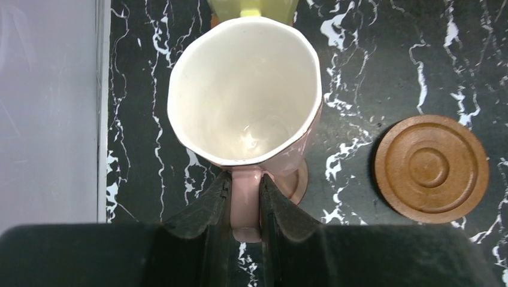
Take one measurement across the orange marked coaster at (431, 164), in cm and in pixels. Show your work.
Real span ≈ 11.0 cm
Edge pixels: (374, 168), (488, 168)
Span in the image = 488 − 374 = 114 px
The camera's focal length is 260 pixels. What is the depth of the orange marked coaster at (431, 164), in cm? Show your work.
Distance = focal length × real span ÷ span in the image = 260 × 11.0 ÷ 114 = 25.1 cm
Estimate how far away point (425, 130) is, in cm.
26.1
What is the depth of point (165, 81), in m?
0.29
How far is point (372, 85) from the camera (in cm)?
27.7
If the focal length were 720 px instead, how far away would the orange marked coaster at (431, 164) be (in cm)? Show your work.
Distance = focal length × real span ÷ span in the image = 720 × 11.0 ÷ 114 = 69.5 cm
